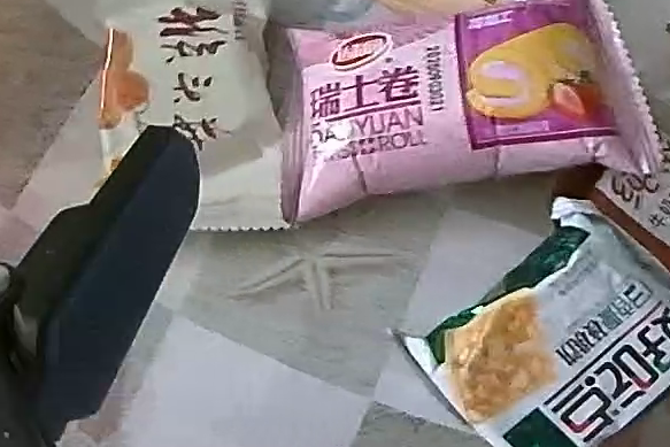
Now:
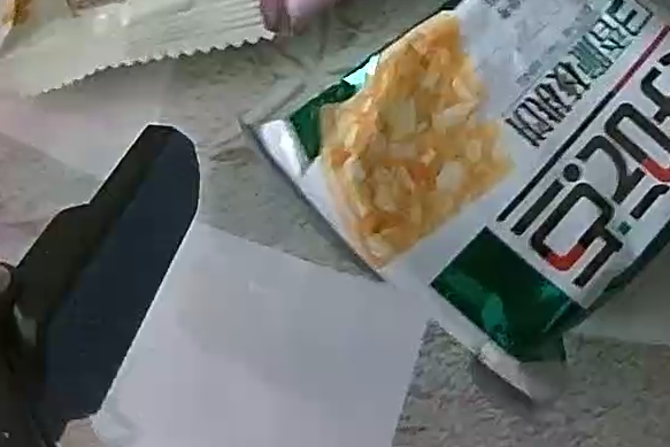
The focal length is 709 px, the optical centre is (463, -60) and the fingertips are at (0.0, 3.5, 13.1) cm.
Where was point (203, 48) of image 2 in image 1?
[244, 228]
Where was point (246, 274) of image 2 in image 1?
[247, 370]
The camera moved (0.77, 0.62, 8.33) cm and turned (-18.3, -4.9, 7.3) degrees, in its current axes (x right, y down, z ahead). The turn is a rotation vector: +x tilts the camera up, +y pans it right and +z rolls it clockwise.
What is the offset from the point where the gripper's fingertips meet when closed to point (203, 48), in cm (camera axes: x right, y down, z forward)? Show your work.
Same point in image 1: (244, 228)
Lens distortion: too large to triangulate
Depth by eye: about 12.1 cm
Right of the camera: about -4.7 cm
Down from the camera: about 1.9 cm
From the fingertips = (right, down, depth) - fingertips = (-4.7, 1.9, 12.1) - (0.0, 3.5, 13.1) = (-4.7, -1.6, -1.0) cm
If I closed now, would that point be between the fingertips? maybe
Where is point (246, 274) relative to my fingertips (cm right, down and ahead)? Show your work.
Same point in image 1: (247, 370)
Lens distortion: too large to triangulate
Depth by eye: about 11.6 cm
Right of the camera: about -4.0 cm
Down from the camera: about 6.1 cm
From the fingertips = (right, down, depth) - fingertips = (-4.0, 6.1, 11.6) - (0.0, 3.5, 13.1) = (-4.0, 2.6, -1.5) cm
If I closed now, would that point be between the fingertips? no
